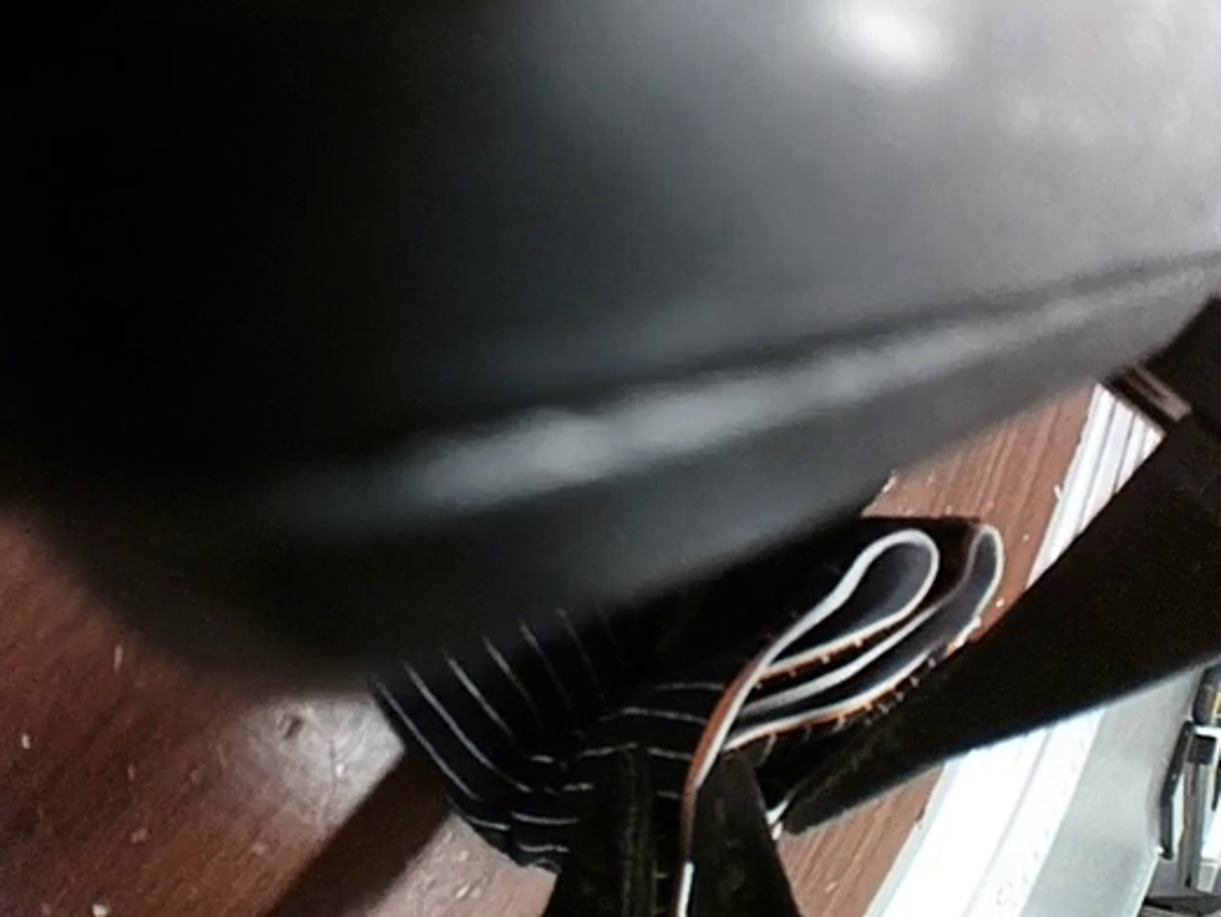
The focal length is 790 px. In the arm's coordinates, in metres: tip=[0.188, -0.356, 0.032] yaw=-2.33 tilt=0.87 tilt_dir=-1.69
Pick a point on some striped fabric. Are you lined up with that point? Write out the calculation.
Striped fabric: pixel (759, 665)
Spot straight below the gripper: (594, 740)
Offset right in the picture ~ 0.009 m
Offset up in the picture ~ 0.015 m
Picture right, in the arm's axes = (cos(yaw), sin(yaw)) = (cos(-2.33), sin(-2.33)) = (-0.688, -0.725)
Picture up, in the arm's axes = (-sin(yaw), cos(yaw)) = (0.725, -0.688)
Move = offset right * picture right + offset up * picture up = 0.009 * (-0.688, -0.725) + 0.015 * (0.725, -0.688) = (0.005, -0.017) m
Target = tip + move = (0.188, -0.356) + (0.005, -0.017) = (0.193, -0.373) m
Distance to move = sqrt(0.005**2 + (-0.017)**2) = 0.018 m
Lined up (within 0.02 m)? 0.018 < 0.02, so yes
